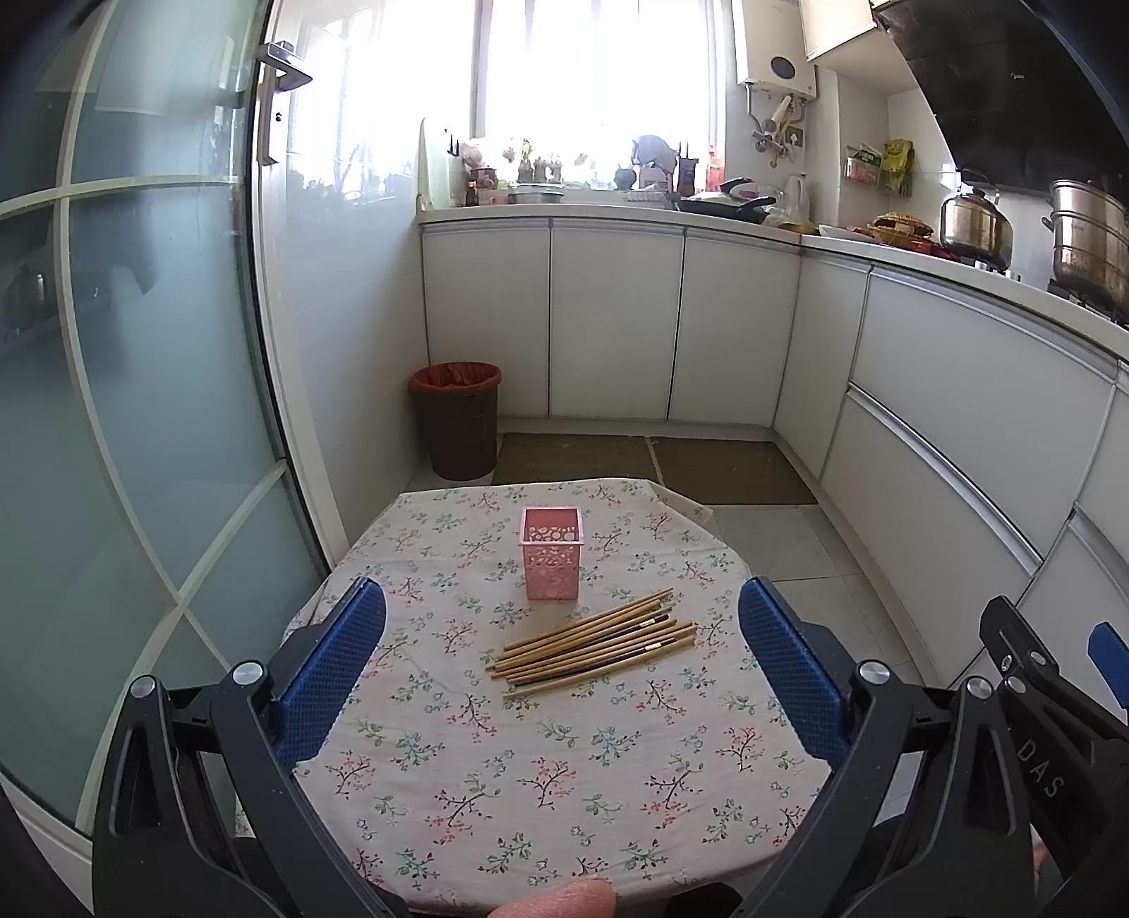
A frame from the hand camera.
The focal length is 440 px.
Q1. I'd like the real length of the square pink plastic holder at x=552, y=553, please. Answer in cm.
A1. Looks like 12.4 centimetres.

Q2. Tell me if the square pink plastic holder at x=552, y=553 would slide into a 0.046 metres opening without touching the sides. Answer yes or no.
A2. No

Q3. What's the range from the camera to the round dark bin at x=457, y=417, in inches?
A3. About 45.9 inches from the camera.

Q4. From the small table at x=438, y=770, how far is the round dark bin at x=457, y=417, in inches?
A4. Looks like 37.2 inches.

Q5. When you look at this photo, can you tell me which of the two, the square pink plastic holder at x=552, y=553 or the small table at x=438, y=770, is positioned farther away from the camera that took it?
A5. The square pink plastic holder is the more distant one.

